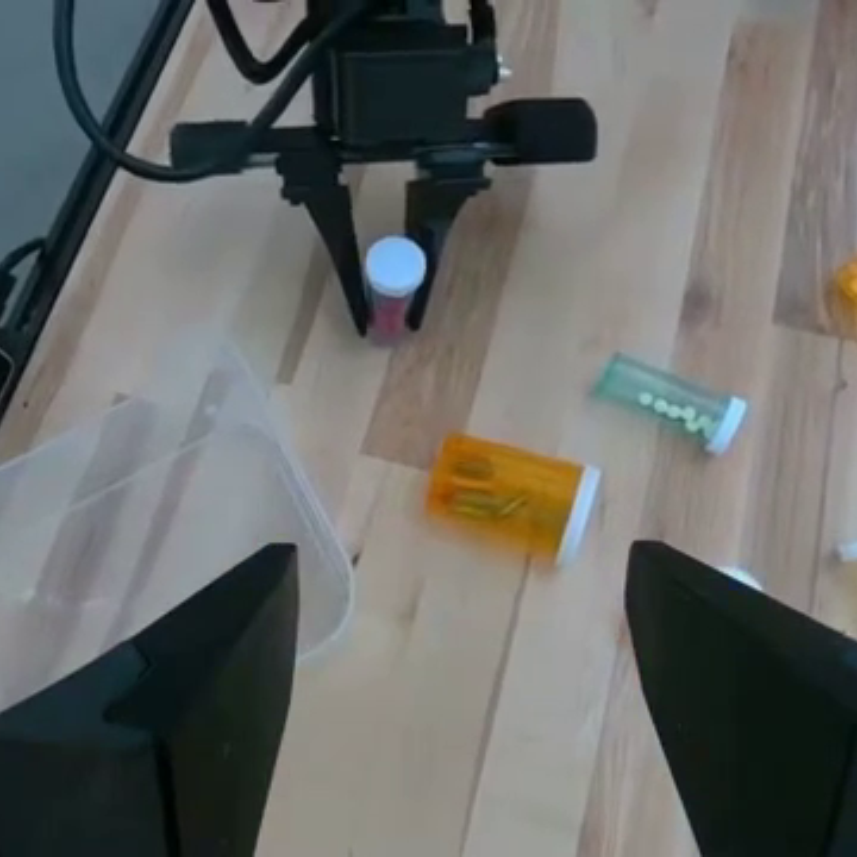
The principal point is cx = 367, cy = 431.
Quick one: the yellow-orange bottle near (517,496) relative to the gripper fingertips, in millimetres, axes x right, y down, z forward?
[48, 9, 224]
